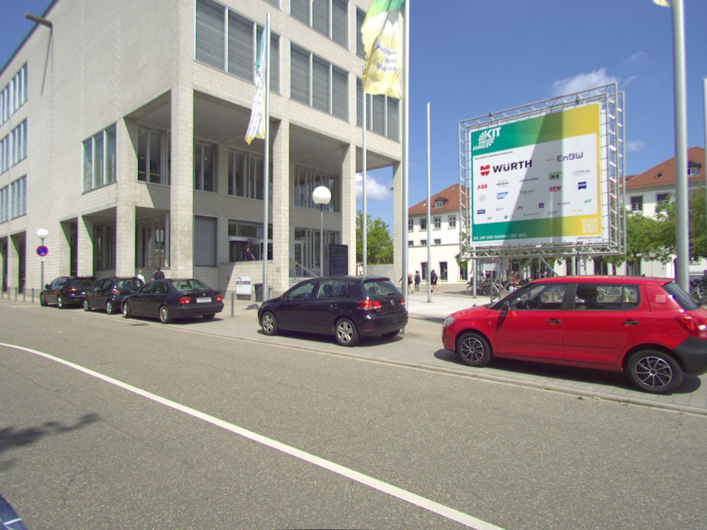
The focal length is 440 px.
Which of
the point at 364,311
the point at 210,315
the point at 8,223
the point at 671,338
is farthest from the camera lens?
the point at 8,223

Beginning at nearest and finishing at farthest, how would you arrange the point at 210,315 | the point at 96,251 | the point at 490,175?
1. the point at 490,175
2. the point at 210,315
3. the point at 96,251

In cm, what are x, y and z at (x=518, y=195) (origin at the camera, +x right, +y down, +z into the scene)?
(397, -163, 1097)

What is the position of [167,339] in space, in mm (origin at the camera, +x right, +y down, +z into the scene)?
(-4645, 1795, 10703)

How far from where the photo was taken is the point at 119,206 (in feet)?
68.3

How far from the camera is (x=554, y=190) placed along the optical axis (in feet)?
34.4

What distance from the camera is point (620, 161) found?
32.4 feet

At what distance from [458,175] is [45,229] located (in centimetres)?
2870

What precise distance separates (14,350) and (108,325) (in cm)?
543

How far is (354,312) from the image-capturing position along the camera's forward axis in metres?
9.26

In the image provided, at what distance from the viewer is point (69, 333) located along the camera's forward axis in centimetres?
1145

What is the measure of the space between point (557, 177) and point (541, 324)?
4991mm

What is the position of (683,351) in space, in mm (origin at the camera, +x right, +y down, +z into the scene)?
(4175, 1064, 5872)

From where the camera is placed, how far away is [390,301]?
31.5 ft

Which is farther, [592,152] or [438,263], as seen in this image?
[438,263]

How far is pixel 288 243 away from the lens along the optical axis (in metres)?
22.0

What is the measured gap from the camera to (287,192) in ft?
72.3

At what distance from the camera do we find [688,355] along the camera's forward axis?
5.87m

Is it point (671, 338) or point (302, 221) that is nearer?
point (671, 338)

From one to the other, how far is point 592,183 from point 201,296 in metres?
11.0

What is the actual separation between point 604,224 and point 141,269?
23.7 meters

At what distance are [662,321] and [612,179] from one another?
5.08m

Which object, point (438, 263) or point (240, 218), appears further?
point (438, 263)
